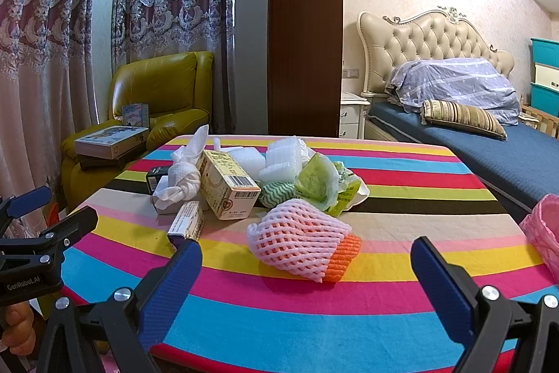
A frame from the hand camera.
Input: Would a 20 centimetres slot accommodate the beige carton at (x=230, y=193) widthwise? Reply YES or NO.
Output: YES
Input: Distance, the nightstand at (x=353, y=106) to the beige carton at (x=230, y=193)? I need it in cm. Write numbers in words.
Output: one hundred sixty-five centimetres
Input: The beige carton at (x=230, y=193) and the nightstand: which of them is farther from the lens?
Output: the nightstand
